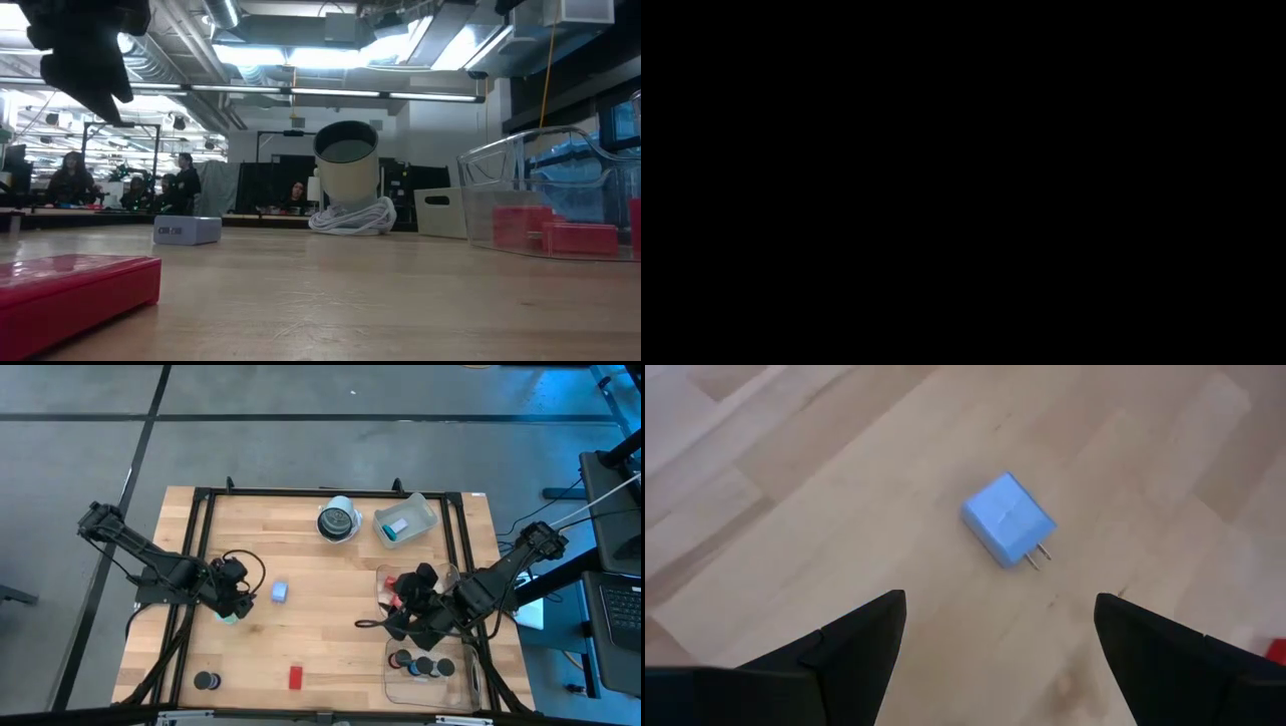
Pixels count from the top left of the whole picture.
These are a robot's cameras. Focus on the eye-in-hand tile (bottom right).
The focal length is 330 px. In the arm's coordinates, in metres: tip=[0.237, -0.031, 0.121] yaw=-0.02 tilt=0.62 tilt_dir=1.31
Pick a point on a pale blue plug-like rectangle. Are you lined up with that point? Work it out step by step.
Pale blue plug-like rectangle: pixel (1008, 519)
Where the gripper would land, going straight down: (952, 619)
Error right in the image: about 0.036 m
Error up in the image: about 0.068 m
Image right, in the arm's axes = (cos(yaw), sin(yaw)) = (cos(-0.02), sin(-0.02)) = (1.000, -0.020)
Image up, in the arm's axes = (-sin(yaw), cos(yaw)) = (0.020, 1.000)
Move = error right * image right + error up * image up = 0.036 * (1.000, -0.020) + 0.068 * (0.020, 1.000) = (0.037, 0.067) m
Goal = tip + move = (0.237, -0.031) + (0.037, 0.067) = (0.274, 0.036) m
Length of the move = sqrt(0.037^2 + 0.067^2) = 0.077 m
Lined up (within 0.02 m)? 0.077 >= 0.02, so no
